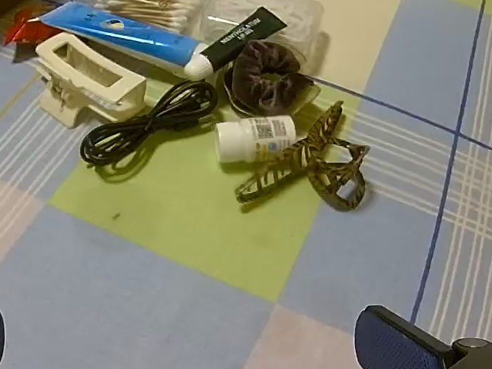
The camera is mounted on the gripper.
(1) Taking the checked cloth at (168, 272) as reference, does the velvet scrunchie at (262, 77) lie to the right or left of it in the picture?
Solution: Right
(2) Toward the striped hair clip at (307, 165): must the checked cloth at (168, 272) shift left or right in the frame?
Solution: Right
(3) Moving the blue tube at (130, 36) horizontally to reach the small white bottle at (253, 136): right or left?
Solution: Right
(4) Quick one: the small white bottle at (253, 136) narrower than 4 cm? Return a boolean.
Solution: True
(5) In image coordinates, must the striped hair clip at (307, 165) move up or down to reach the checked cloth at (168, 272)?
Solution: Down
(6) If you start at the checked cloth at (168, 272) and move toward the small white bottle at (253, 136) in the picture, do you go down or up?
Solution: Up
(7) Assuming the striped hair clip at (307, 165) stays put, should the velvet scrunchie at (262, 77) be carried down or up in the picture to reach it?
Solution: Down
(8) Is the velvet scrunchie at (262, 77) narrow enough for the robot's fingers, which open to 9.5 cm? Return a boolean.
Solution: True
